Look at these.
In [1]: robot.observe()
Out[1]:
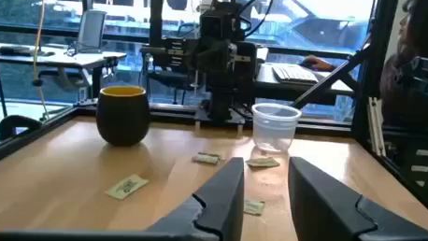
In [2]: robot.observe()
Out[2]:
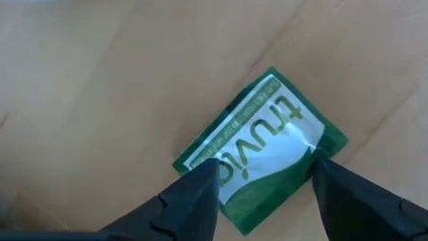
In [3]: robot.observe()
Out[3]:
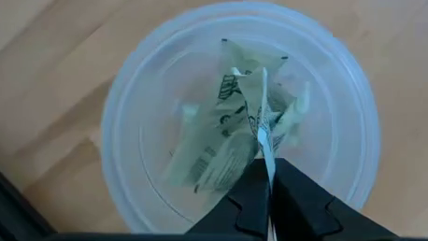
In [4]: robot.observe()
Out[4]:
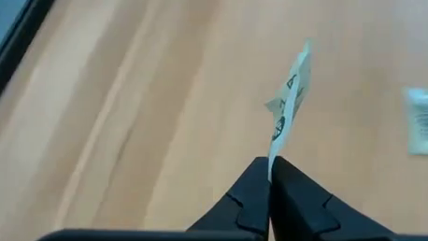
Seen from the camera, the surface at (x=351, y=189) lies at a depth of 25.0 cm.
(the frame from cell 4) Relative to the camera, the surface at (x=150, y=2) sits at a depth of 38.9 cm.
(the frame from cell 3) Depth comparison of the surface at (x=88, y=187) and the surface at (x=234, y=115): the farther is the surface at (x=88, y=187).
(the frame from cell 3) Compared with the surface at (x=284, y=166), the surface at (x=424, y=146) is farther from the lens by 10.2 cm.
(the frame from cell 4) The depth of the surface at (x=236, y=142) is 29.1 cm.
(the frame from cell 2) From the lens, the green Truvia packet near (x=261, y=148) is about 10.2 cm away.
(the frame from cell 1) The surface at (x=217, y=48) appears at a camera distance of 56.0 cm.
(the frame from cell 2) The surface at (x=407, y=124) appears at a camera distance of 9.5 cm.
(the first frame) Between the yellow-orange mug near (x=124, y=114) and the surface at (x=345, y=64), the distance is 51.9 cm.
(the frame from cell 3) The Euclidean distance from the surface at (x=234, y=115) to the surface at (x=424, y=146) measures 14.2 cm.
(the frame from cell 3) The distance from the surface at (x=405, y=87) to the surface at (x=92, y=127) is 20.9 cm.
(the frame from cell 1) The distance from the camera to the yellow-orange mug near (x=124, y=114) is 58.3 cm.
